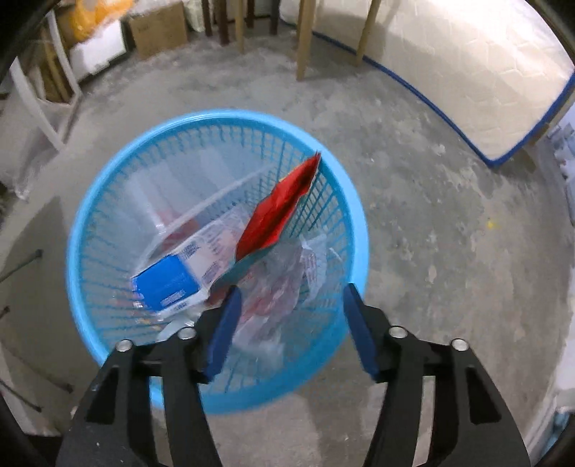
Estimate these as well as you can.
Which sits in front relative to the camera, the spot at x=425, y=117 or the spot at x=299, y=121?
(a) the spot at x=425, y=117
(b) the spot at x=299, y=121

(b) the spot at x=299, y=121

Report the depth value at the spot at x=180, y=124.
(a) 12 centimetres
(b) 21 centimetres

(b) 21 centimetres

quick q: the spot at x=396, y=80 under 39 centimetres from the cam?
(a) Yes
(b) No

(b) No

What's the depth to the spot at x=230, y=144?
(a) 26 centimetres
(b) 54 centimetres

(a) 26 centimetres

